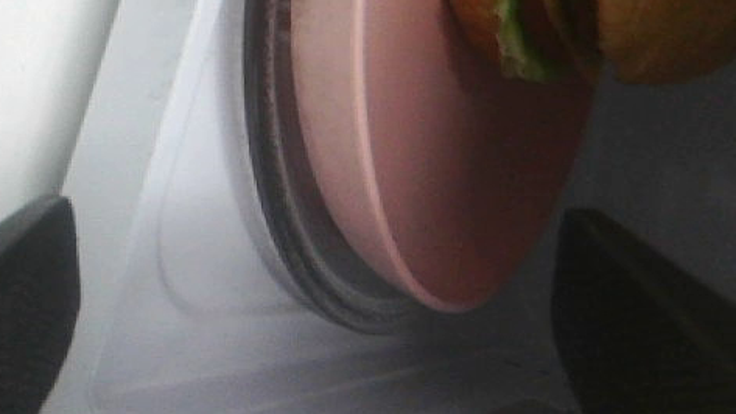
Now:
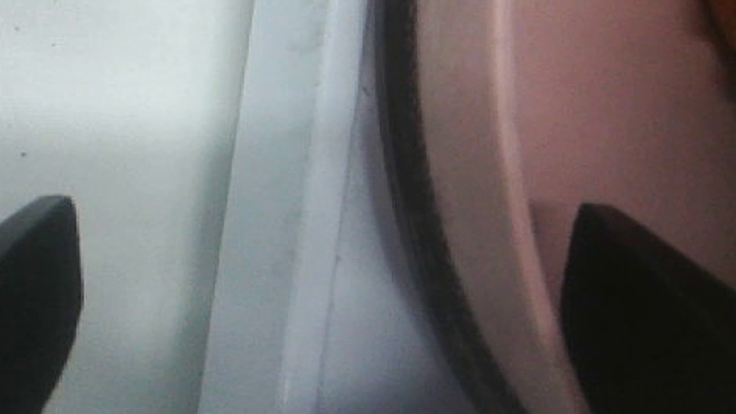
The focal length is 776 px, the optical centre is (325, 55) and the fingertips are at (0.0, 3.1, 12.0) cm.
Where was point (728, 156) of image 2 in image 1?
[437, 74]
